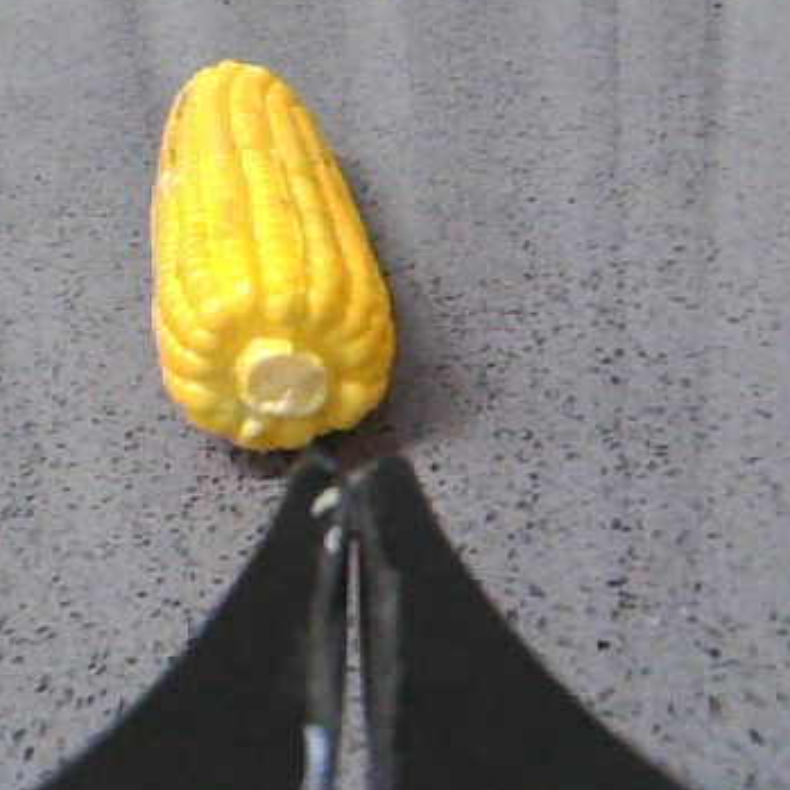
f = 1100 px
How much approach distance remains between the fingertips and the corn (m)?
0.097
Does the direction the gripper faces take it within 0.01 m of the corn?
no
